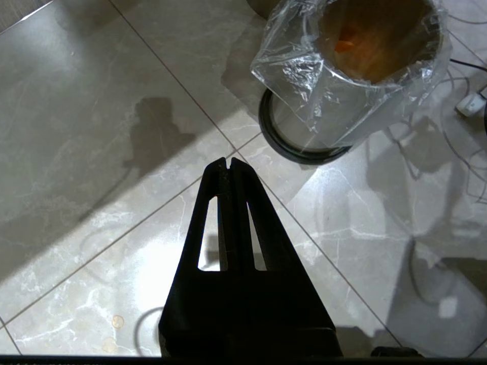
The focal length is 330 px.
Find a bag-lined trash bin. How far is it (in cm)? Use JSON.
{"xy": [352, 59], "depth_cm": 66.5}
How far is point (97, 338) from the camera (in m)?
0.680
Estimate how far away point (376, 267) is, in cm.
70.9
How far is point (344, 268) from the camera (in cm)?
71.2
